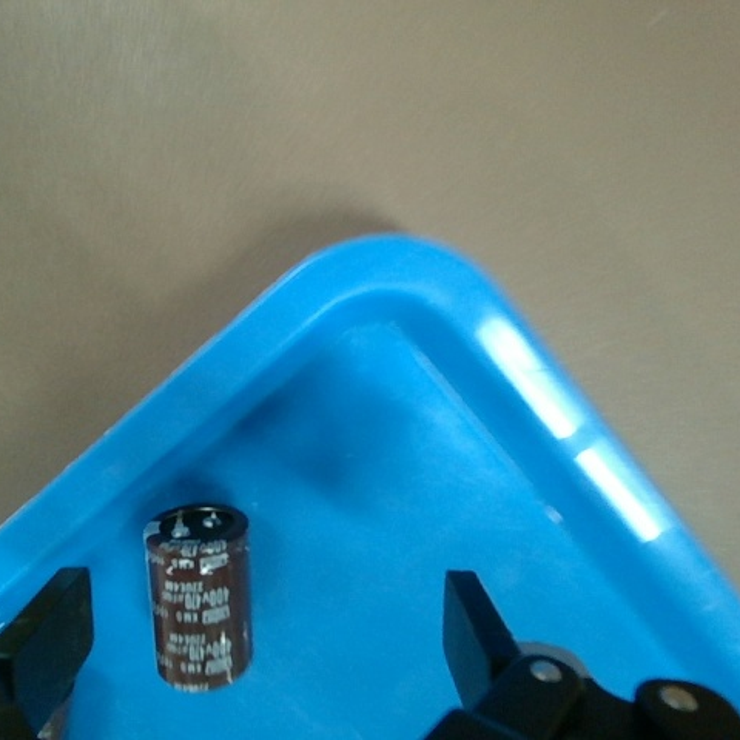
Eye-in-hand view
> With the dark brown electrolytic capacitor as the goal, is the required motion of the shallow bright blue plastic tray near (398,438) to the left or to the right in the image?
left
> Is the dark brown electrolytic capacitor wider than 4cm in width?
no
